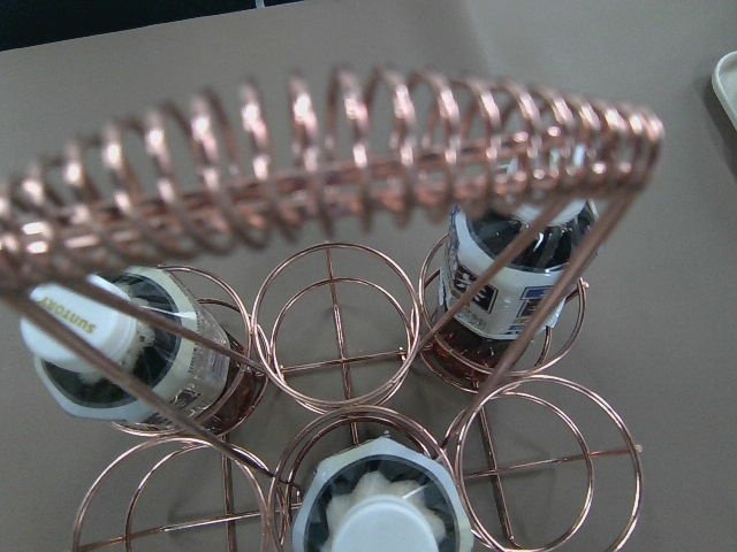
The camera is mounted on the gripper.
(1) The spot at [644, 48] — depth? Tell me briefly.
Solution: 48.4 centimeters from the camera.
(2) The spot at [524, 137] — depth? Tell me briefly.
Solution: 13.4 centimeters from the camera.
(3) The spot at [650, 516] — depth? Tell me briefly.
Solution: 34.8 centimeters from the camera.
(4) The spot at [620, 522] — depth? Tell me briefly.
Solution: 34.6 centimeters from the camera.
